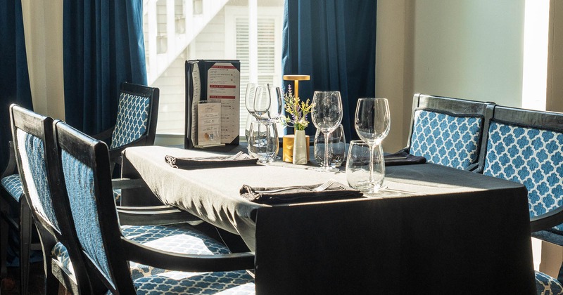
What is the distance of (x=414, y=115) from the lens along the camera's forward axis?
9.98 feet

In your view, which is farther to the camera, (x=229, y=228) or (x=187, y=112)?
(x=187, y=112)

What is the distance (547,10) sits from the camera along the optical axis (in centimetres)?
279

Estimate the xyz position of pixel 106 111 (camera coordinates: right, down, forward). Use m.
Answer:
(-1.04, -0.22, 3.86)

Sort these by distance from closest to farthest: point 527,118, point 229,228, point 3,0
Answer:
point 229,228 → point 527,118 → point 3,0

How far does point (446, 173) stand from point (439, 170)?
70mm

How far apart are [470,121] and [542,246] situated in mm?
739

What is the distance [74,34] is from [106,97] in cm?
43

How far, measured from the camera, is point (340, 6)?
3.96 m

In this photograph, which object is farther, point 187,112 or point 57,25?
point 57,25

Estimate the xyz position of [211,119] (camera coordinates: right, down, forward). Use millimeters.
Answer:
(-276, -112, 2553)

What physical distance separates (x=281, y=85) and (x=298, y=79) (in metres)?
1.84

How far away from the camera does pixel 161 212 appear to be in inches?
82.9

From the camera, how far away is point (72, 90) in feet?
12.7

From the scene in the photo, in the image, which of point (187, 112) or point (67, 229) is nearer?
point (67, 229)

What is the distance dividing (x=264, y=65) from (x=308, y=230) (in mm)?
3025

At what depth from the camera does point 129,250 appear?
5.22ft

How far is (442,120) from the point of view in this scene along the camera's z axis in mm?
2844

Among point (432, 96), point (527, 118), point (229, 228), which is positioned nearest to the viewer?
point (229, 228)

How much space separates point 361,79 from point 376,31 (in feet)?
1.03

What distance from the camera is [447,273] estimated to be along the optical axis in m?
1.67

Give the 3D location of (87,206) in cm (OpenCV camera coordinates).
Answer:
(-49, 15, 162)

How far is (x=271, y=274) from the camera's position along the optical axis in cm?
150
